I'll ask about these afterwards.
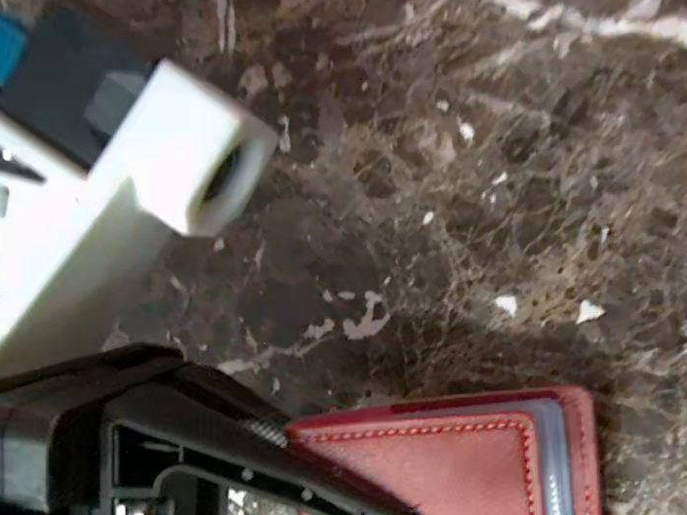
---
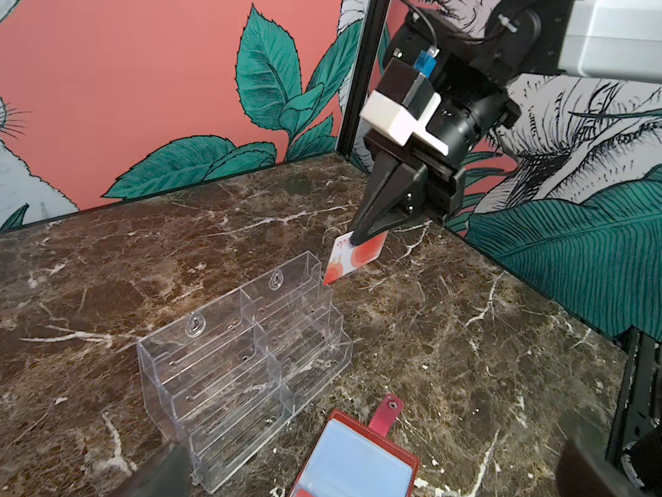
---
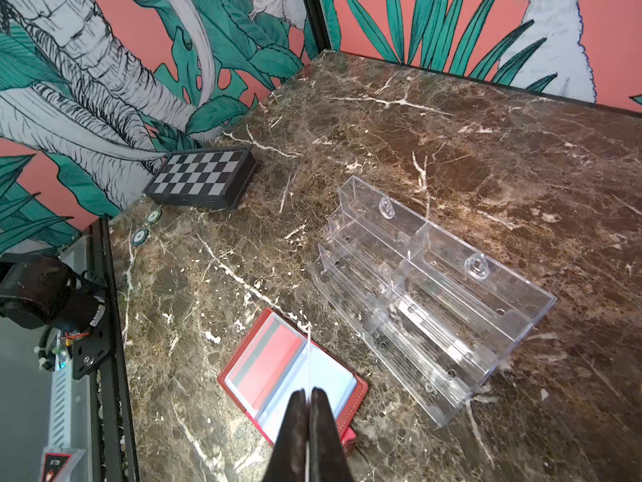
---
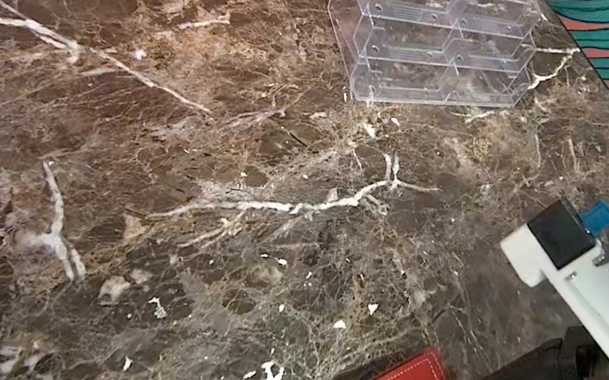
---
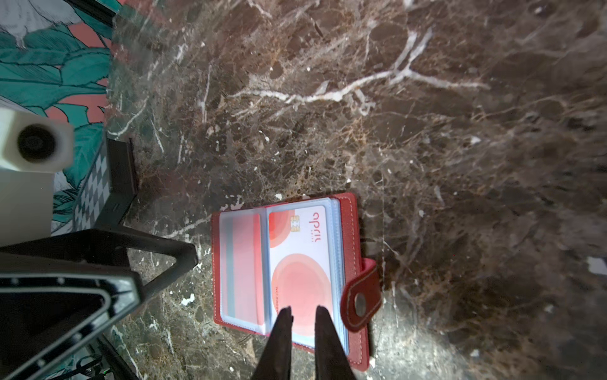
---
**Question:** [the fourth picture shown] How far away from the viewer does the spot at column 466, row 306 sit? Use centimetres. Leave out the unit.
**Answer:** 37

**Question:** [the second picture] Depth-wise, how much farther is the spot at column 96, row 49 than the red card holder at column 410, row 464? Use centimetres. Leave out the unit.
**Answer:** 13

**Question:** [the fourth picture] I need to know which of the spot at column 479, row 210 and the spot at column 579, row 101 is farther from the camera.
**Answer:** spot at column 579, row 101

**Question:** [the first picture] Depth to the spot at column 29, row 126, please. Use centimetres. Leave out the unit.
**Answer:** 18

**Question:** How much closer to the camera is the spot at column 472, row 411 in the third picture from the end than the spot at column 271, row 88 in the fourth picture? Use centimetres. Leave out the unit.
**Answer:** 16

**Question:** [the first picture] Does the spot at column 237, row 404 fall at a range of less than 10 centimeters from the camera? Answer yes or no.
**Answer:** no

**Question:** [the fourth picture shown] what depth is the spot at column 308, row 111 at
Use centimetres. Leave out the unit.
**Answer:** 40

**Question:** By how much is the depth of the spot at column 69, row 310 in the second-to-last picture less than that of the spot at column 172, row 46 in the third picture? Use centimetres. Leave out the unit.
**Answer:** 30

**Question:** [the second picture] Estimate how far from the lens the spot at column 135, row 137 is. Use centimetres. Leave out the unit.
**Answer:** 61

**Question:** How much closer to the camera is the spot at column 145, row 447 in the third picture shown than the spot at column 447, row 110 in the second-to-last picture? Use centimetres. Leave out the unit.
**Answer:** 15

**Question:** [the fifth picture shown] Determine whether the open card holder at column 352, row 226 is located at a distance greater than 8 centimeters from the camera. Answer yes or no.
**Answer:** yes

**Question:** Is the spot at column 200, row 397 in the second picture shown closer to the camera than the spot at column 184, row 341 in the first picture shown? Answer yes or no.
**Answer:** no

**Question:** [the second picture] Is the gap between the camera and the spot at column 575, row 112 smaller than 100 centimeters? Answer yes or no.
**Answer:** yes

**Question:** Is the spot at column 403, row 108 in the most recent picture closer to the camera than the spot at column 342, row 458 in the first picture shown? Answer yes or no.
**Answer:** yes

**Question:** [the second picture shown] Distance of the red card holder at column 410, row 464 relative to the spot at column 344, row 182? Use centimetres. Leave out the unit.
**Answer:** 55

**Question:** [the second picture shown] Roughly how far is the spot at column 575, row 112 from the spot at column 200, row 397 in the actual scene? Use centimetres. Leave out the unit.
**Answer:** 69

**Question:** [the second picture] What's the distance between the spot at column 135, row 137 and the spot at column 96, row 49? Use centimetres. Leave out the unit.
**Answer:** 12

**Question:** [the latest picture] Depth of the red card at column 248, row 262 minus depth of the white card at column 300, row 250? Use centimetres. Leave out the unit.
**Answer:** 3

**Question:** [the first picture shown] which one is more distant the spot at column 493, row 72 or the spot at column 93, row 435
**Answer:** spot at column 493, row 72

